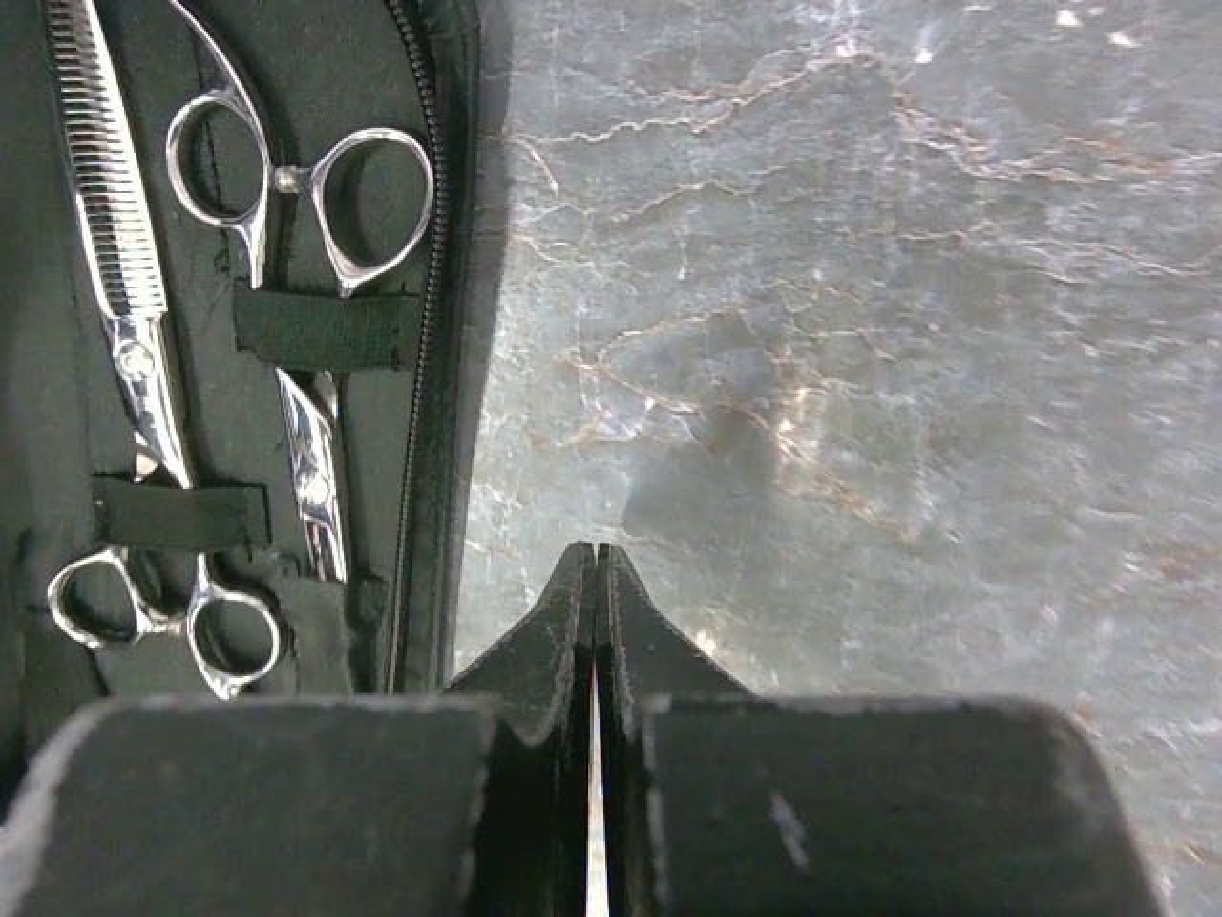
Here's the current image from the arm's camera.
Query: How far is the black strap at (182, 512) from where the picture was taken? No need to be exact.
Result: 18 centimetres
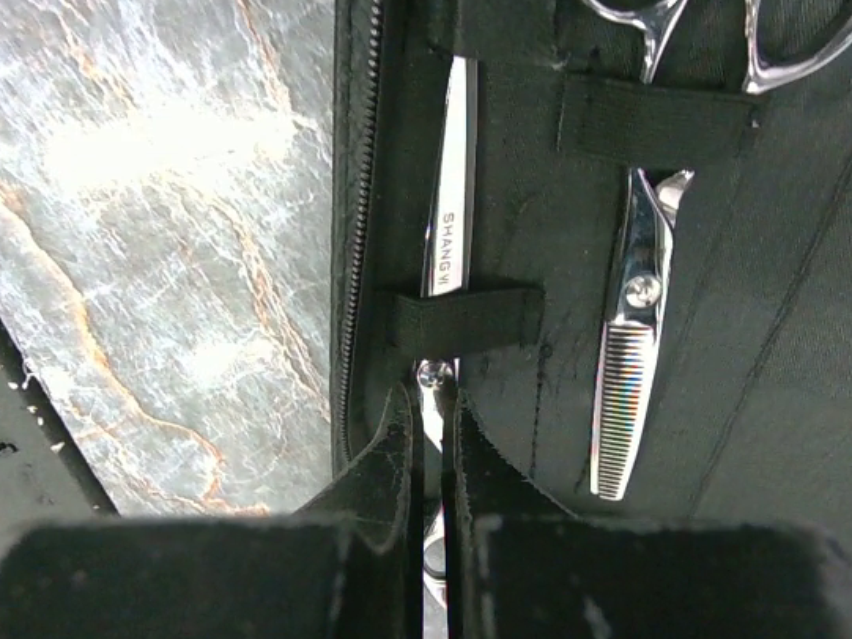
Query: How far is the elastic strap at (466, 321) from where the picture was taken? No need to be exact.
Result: 14 centimetres
